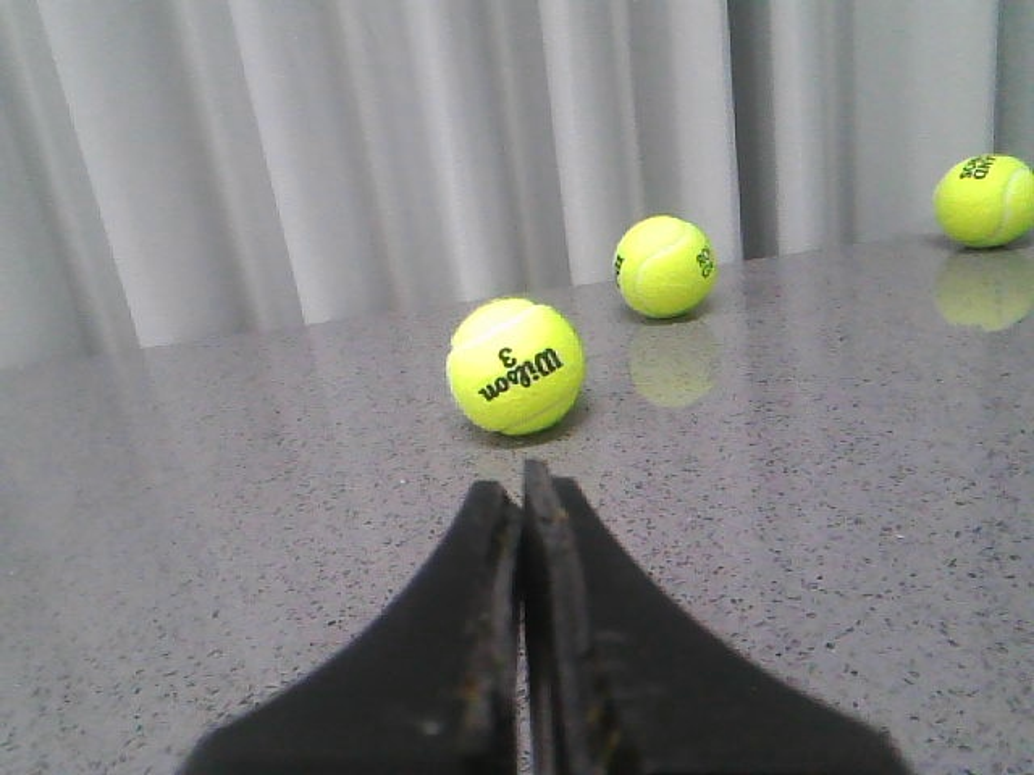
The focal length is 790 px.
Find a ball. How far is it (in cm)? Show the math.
Position in the image: (514, 364)
Edge pixels: (446, 367), (584, 367)
Span in pixels = 584 - 446 = 138 px
Real span ≈ 6.6 cm
Distance from the camera = focal length · real span / span in pixels = 790 · 6.6 / 138 = 37.8 cm
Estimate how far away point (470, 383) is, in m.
0.372
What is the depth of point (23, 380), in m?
0.658
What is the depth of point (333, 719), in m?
0.060
